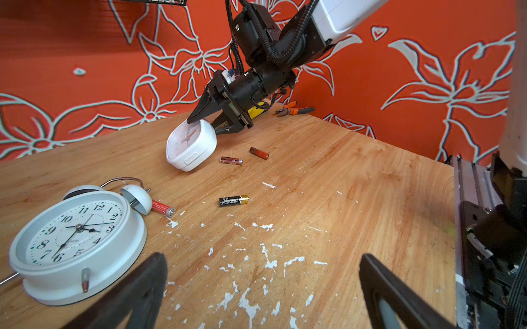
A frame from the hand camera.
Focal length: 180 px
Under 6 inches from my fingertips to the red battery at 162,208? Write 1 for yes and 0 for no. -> 0
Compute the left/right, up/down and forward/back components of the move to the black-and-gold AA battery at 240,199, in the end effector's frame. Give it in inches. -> left by 1.8 inches, down by 4.4 inches, forward by 7.5 inches
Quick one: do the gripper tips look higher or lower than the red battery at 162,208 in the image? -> lower
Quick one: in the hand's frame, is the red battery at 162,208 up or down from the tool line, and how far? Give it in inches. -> down by 4.2 inches
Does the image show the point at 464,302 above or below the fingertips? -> below
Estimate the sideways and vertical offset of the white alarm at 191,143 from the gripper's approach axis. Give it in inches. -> left by 5.8 inches, down by 1.9 inches
